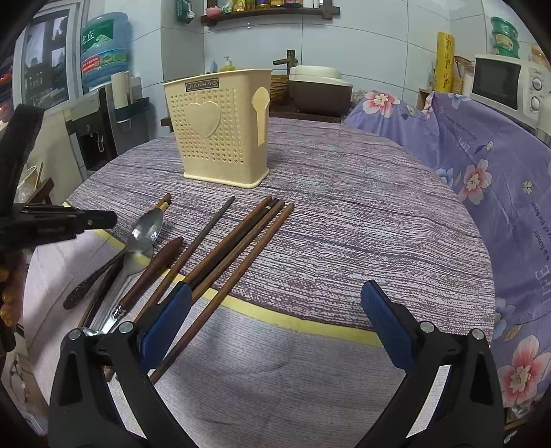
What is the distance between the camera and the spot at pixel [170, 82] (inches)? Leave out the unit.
8.2

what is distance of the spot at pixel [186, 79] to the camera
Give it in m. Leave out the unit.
0.200

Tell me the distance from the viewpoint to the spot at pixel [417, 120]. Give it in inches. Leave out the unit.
23.2

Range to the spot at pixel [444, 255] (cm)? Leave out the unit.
17.7

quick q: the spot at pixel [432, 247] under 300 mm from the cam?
yes

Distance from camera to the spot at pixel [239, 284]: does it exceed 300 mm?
no

